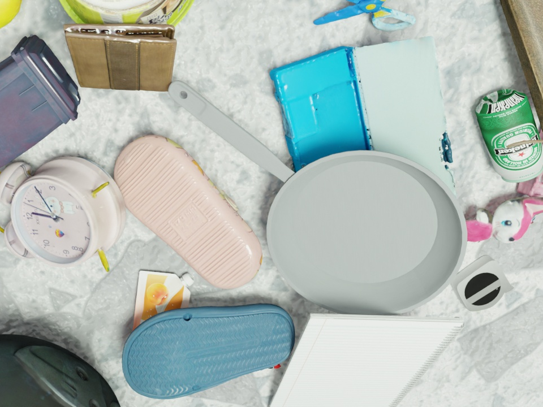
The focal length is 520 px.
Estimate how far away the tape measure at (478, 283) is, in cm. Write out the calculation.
Opposite edges: (459, 300), (502, 269)
Physical size parallel to the image plane ≈ 6.9 cm
Size in the image = √((502 - 459)² + (300 - 269)²) = 53 px
Depth = focal length · physical size / size in the image = 520 · 6.9 / 53 = 67.7 cm
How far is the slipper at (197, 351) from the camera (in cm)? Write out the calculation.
Opposite edges: (121, 366), (294, 325)
Physical size parallel to the image plane ≈ 21.5 cm
Size in the image = √((294 - 121)² + (366 - 325)²) = 178 px
Depth = focal length · physical size / size in the image = 520 · 21.5 / 178 = 62.8 cm
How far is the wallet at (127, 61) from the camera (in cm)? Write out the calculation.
Opposite edges: (66, 41), (177, 43)
Physical size parallel to the image plane ≈ 10.8 cm
Size in the image = √((177 - 66)² + (43 - 41)²) = 111 px
Depth = focal length · physical size / size in the image = 520 · 10.8 / 111 = 50.6 cm
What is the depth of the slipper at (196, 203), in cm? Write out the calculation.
Opposite edges: (124, 147), (254, 276)
Physical size parallel to the image plane ≈ 20.3 cm
Size in the image = √((254 - 124)² + (276 - 147)²) = 183 px
Depth = focal length · physical size / size in the image = 520 · 20.3 / 183 = 57.7 cm
